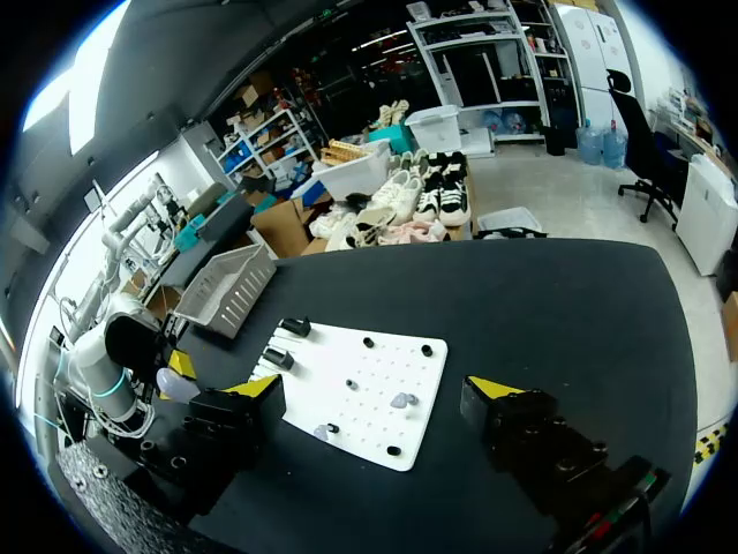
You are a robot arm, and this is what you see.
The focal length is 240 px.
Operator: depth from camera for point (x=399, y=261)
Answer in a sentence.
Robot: Point (x=399, y=261) has a depth from the camera of 41.7 cm.
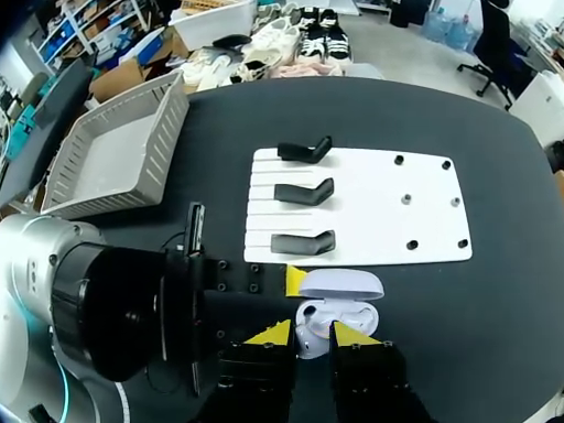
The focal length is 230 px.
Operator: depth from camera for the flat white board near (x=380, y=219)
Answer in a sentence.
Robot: The flat white board near (x=380, y=219) has a depth from the camera of 26.4 cm.
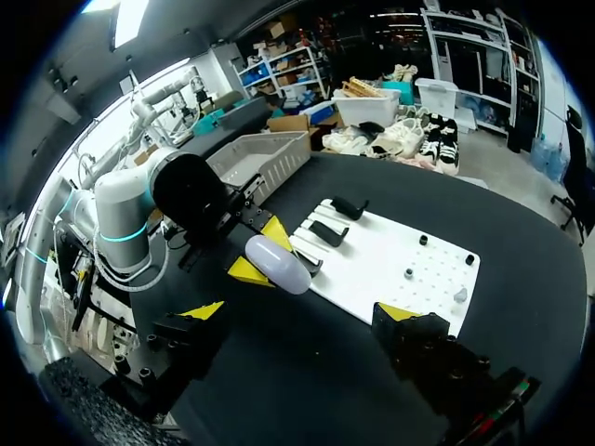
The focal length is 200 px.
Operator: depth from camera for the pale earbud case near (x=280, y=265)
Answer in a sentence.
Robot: The pale earbud case near (x=280, y=265) has a depth from the camera of 12.8 cm.
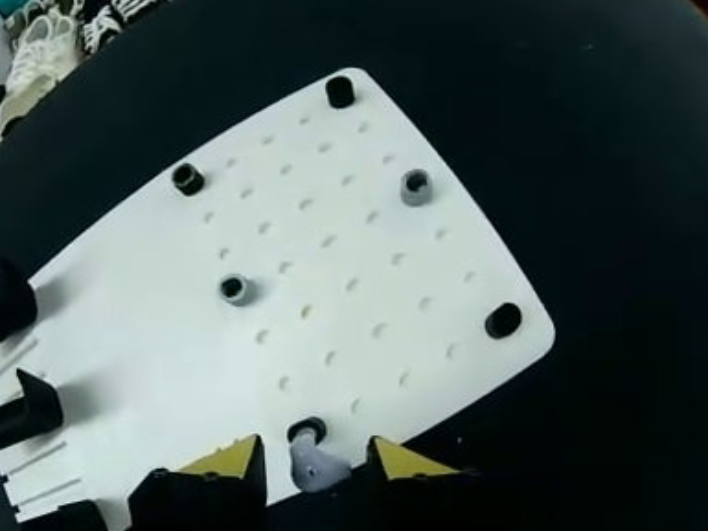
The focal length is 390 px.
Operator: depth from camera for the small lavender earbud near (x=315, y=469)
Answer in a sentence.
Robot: The small lavender earbud near (x=315, y=469) has a depth from the camera of 9.9 cm.
